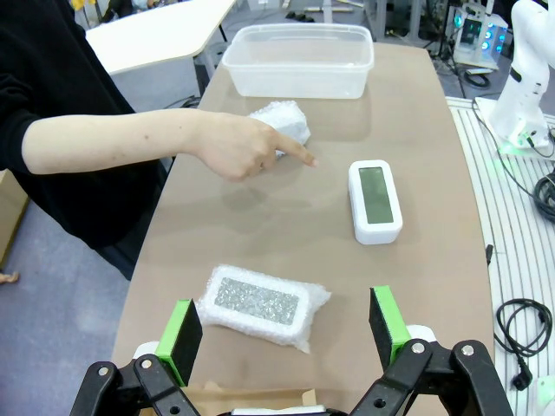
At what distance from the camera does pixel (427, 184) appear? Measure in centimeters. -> Depth: 53.5 cm.
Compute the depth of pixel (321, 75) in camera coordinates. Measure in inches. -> It's roughly 24.1 in from the lens.
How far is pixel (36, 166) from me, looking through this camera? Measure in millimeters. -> Maybe 367 mm.
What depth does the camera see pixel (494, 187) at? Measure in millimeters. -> It's roughly 667 mm from the lens.
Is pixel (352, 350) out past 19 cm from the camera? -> yes
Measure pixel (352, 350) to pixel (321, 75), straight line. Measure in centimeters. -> Somewhere around 52.1 cm.
